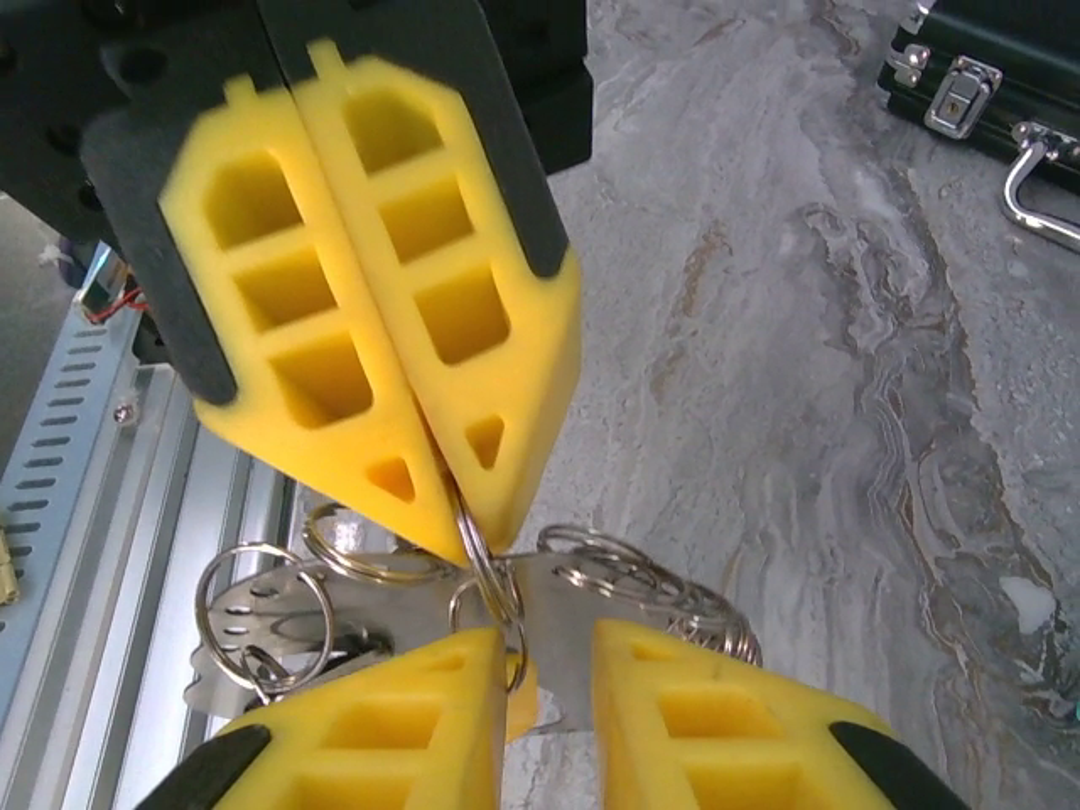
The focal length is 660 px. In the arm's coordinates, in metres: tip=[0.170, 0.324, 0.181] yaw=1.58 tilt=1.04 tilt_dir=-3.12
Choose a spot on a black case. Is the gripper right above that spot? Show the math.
Black case: pixel (947, 43)
Going straight down, the gripper lands at: (560, 769)
Gap right in the image: about 0.218 m
Gap up in the image: about 0.336 m
Image right, in the arm's axes = (cos(yaw), sin(yaw)) = (cos(1.58), sin(1.58)) = (-0.009, 1.000)
Image up, in the arm's axes = (-sin(yaw), cos(yaw)) = (-1.000, -0.009)
Move = gap right * image right + gap up * image up = 0.218 * (-0.009, 1.000) + 0.336 * (-1.000, -0.009) = (-0.338, 0.215) m
Goal = tip + move = (0.170, 0.324) + (-0.338, 0.215) = (-0.168, 0.539) m
Length of the move = sqrt((-0.338)^2 + 0.215^2) = 0.401 m
Lined up (within 0.02 m)? 0.401 >= 0.02, so no
